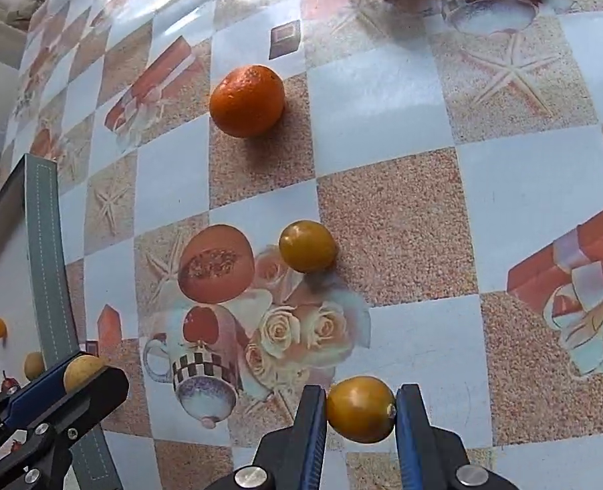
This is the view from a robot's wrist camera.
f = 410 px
Operator: Estimate how far from the lens the surface at x=48, y=442 is. (Unit: mm) A rough figure will do. Return JSON.
Robot: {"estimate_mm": 124}
Operator: Which of these is closer to the viewer: the surface at x=416, y=170 or the surface at x=209, y=162? Return JSON.
Robot: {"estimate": "surface at x=416, y=170"}
Operator: Estimate how far from the lens the surface at x=333, y=8 is. (Unit: mm) A rough figure will do. Return JSON.
Robot: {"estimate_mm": 208}
Operator: In this picture, how far from the camera is the surface at x=281, y=22? (Unit: mm) A rough figure will do. Return JSON.
Robot: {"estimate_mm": 224}
Operator: Camera-to-surface at x=538, y=335 range? (Unit: mm) A rough figure will do. Return JSON.
Robot: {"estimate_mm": 137}
Operator: Tell me how far into the scene the surface at x=320, y=95 sits, measured from the camera. (Unit: mm) A rough figure will do. Return JSON.
Robot: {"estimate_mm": 201}
